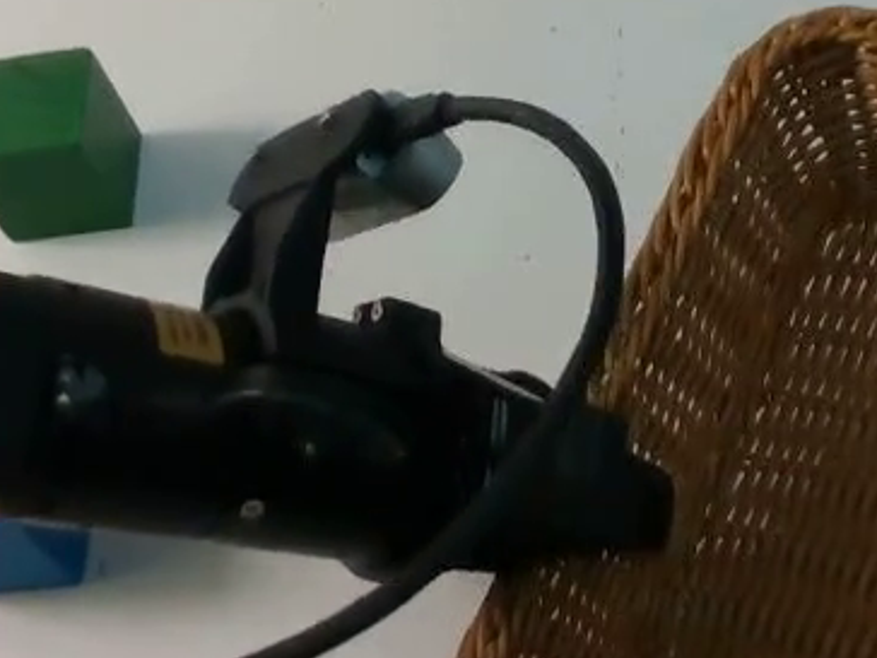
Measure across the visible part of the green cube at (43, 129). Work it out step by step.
True size ≈ 6.8 cm
Edge pixels: (32, 56), (59, 235)
Size in pixels = √((59 − 32)² + (235 − 56)²) = 181 px
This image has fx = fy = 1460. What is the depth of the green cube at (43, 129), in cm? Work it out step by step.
Depth = focal length × true size ÷ size in pixels = 1460 × 6.8 ÷ 181 = 54.9 cm
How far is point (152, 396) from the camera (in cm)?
32.4
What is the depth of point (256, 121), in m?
0.611
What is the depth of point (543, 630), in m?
0.429
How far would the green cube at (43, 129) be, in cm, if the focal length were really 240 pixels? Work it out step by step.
Depth = focal length × true size ÷ size in pixels = 240 × 6.8 ÷ 181 = 9.0 cm
